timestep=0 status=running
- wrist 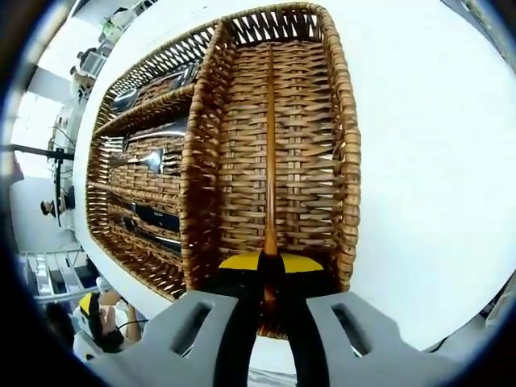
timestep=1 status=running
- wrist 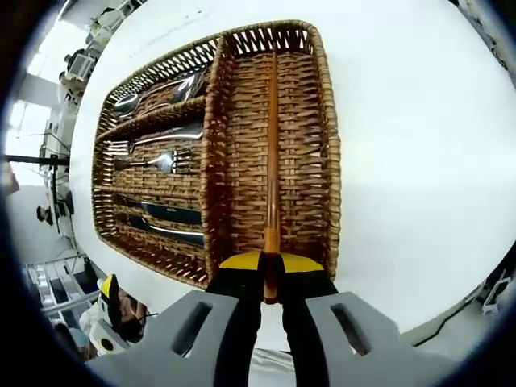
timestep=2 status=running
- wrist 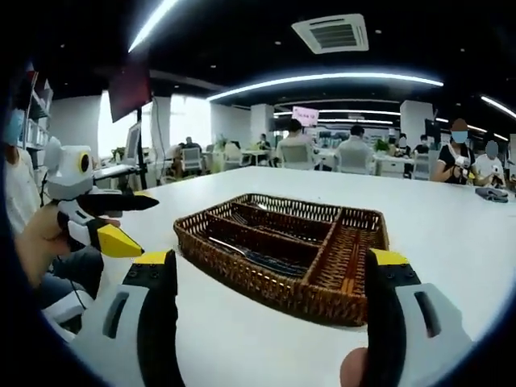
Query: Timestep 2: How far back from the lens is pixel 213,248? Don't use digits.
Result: Twenty-one centimetres
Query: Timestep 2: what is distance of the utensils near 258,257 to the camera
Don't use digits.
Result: Twenty-six centimetres
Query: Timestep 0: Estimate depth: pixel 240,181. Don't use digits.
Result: Thirteen centimetres
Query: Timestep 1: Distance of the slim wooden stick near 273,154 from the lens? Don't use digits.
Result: Thirteen centimetres
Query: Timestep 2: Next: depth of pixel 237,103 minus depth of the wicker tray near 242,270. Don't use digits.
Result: Five hundred thirty-three centimetres
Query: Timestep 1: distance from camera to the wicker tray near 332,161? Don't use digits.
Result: Ten centimetres
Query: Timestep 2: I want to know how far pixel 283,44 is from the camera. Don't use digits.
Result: Two hundred thirty-one centimetres
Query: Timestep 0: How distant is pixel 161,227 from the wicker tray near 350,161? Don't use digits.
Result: Eighteen centimetres
